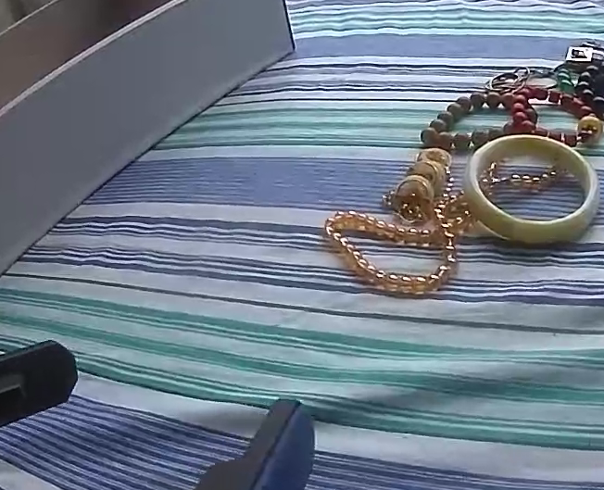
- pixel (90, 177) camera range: 17 inches.
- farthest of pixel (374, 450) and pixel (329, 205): Pixel (329, 205).
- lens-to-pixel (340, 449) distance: 9 inches.
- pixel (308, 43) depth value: 21 inches.
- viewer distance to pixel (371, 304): 11 inches.
